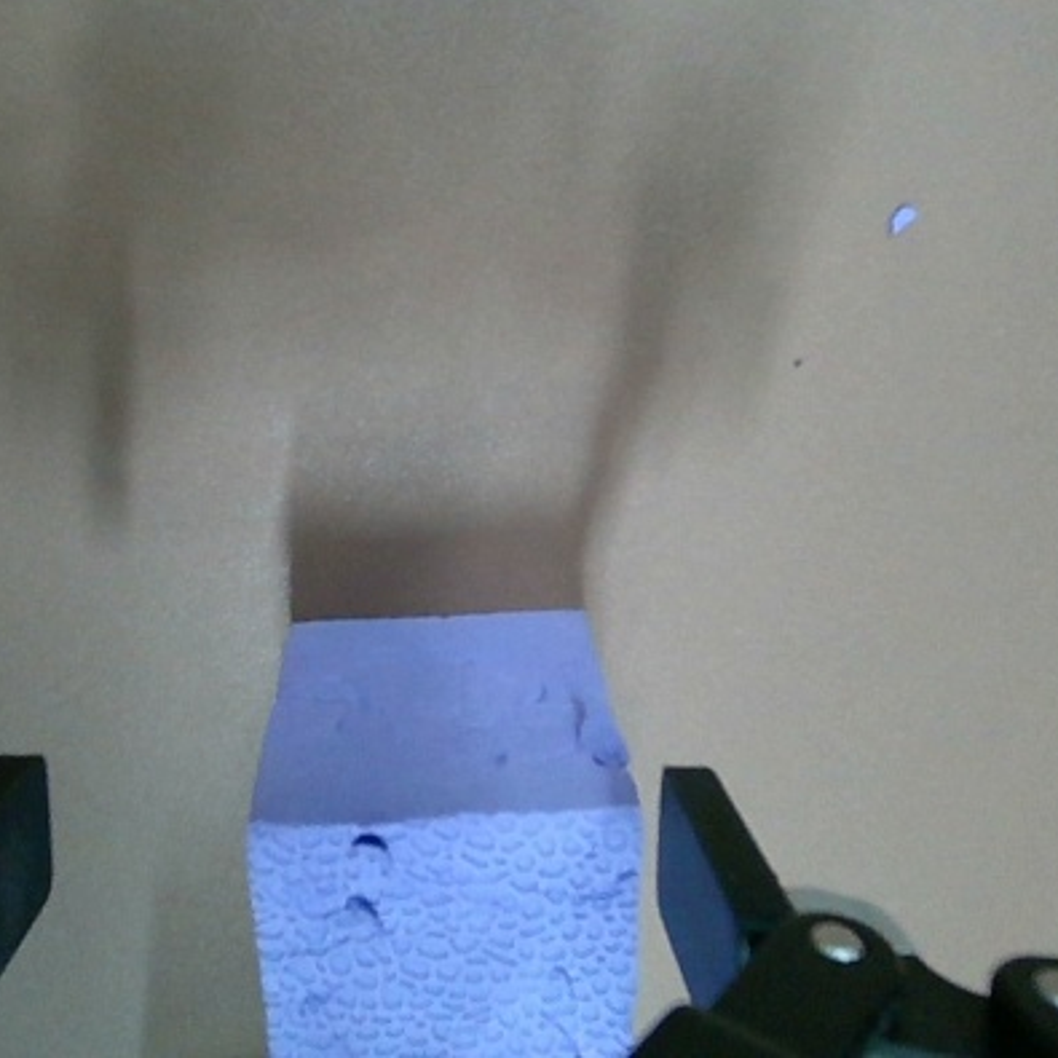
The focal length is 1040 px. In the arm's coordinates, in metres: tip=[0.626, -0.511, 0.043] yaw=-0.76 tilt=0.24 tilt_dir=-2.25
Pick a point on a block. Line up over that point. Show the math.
Block: pixel (445, 842)
Spot straight below the gripper: (355, 819)
Gap right in the picture ≈ 0.014 m
Gap up in the picture ≈ 0.010 m (measured in the arm's xy plane; from this camera angle, the point appears below the landing spot)
Picture right, in the arm's axes = (cos(yaw), sin(yaw)) = (cos(-0.76), sin(-0.76)) = (0.725, -0.689)
Picture up, in the arm's axes = (-sin(yaw), cos(yaw)) = (0.689, 0.725)
Move = gap right × picture right + gap up × picture up = 0.014 × (0.725, -0.689) + 0.010 × (0.689, 0.725) = (0.017, -0.002) m
New position = tip + move = (0.626, -0.511) + (0.017, -0.002) = (0.643, -0.513) m
Distance to move = √(0.017² + (-0.002)²) = 0.017 m
Lined up to begin with (within 0.02 m)? 0.017 < 0.02, so yes
